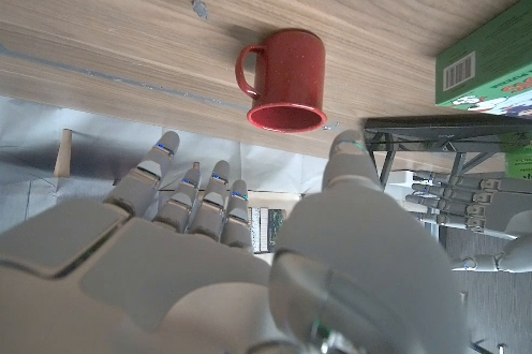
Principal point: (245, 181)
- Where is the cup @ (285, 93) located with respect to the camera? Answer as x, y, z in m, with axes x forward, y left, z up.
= (0.242, -0.043, 0.082)
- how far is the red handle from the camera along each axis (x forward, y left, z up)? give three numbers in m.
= (0.261, -0.013, 0.134)
